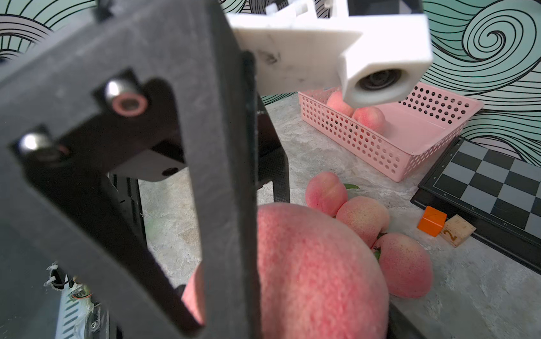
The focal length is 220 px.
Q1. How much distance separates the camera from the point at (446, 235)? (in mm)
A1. 341

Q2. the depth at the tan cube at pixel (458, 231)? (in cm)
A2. 32.4

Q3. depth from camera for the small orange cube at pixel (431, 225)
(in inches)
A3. 13.5

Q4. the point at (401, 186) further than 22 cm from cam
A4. yes

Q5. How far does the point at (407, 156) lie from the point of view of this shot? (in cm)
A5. 38.5

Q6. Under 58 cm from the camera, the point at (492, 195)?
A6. yes

